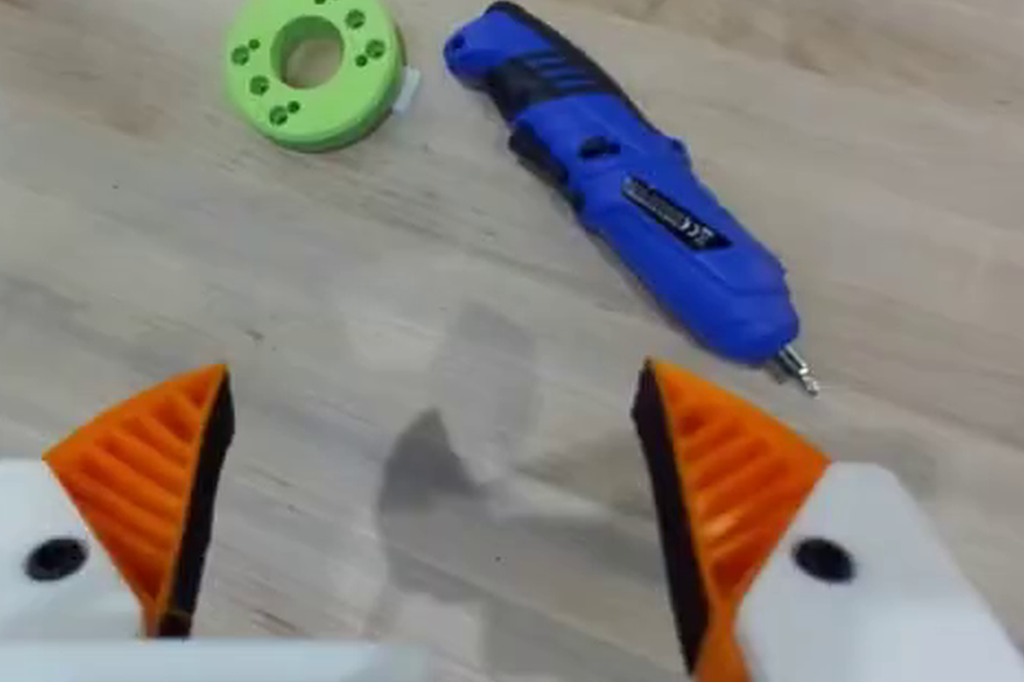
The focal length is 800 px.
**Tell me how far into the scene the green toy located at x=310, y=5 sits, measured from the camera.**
15.7 in

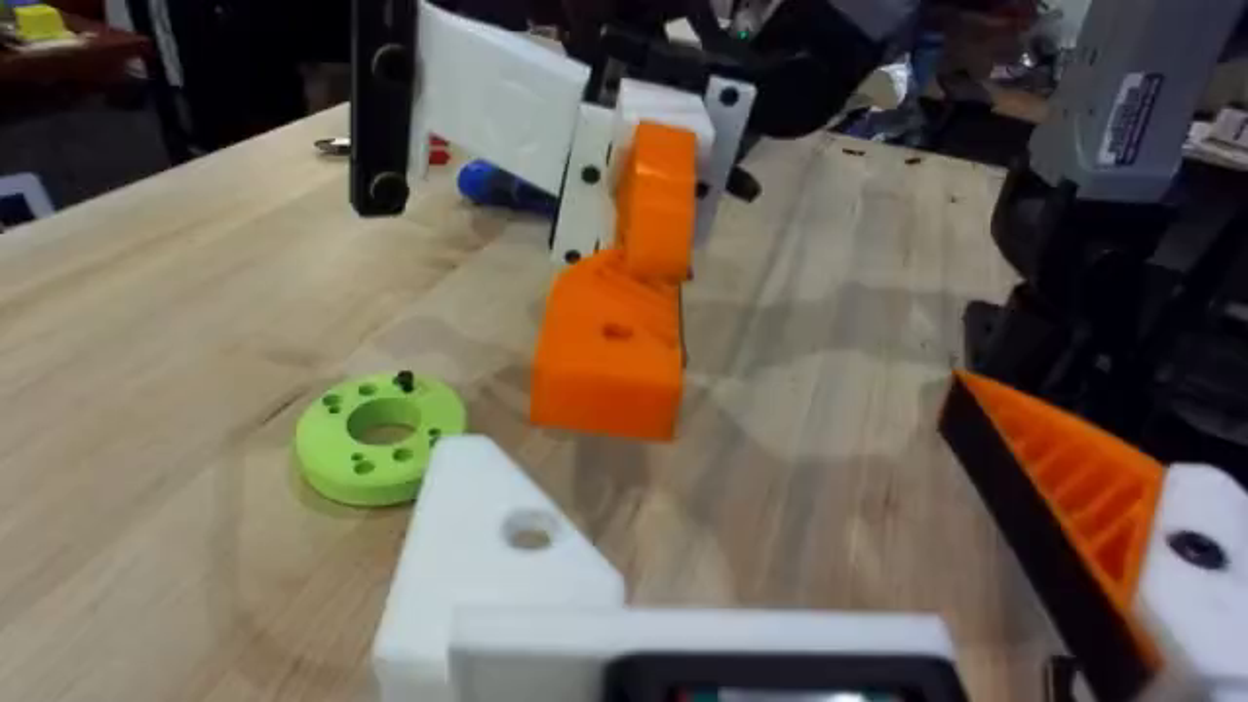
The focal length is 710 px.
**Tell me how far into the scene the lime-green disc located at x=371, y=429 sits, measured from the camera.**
15.5 in

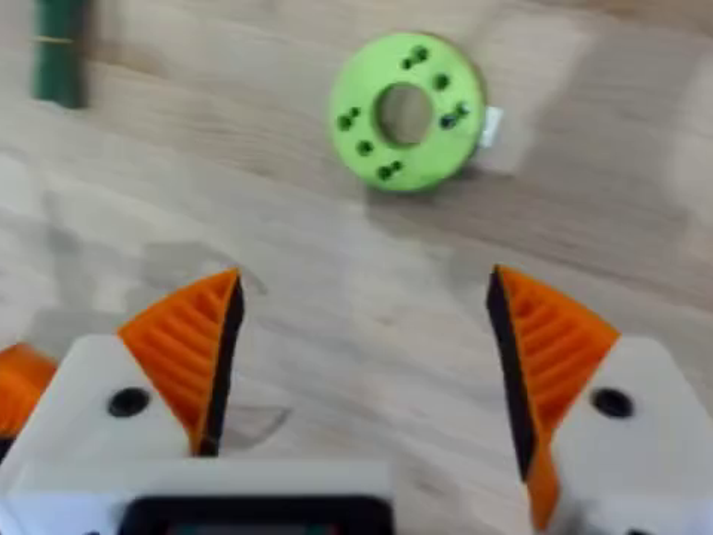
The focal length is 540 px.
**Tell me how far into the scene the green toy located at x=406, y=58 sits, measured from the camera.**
11.9 in

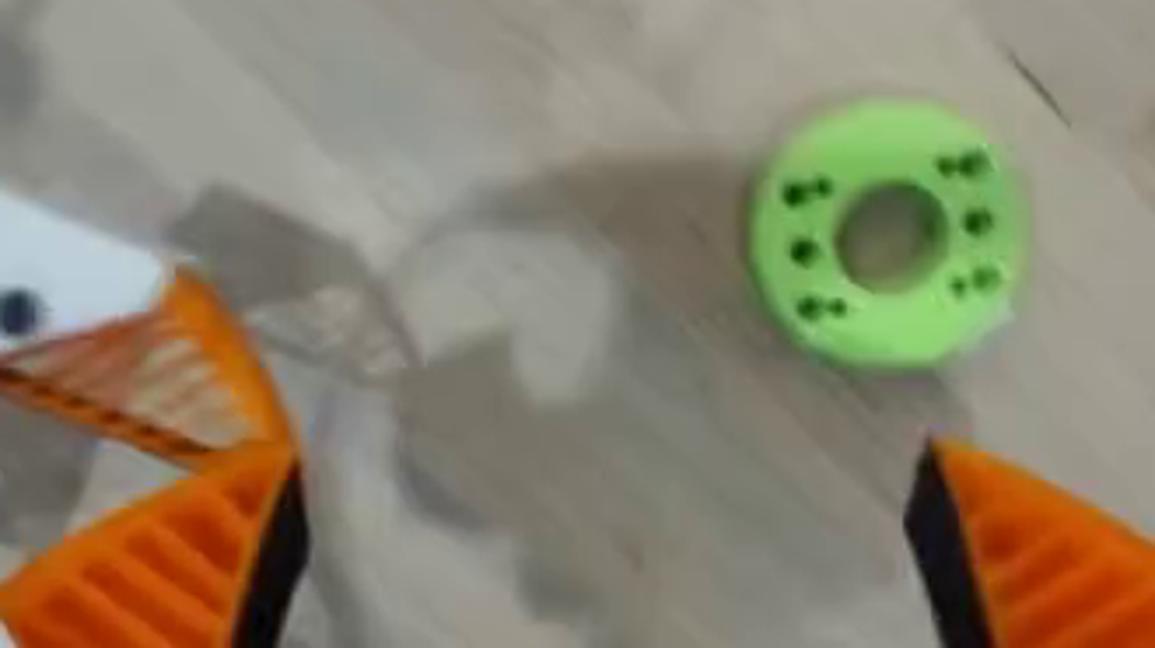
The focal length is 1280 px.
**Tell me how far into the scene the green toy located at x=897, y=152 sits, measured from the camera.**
16.3 in

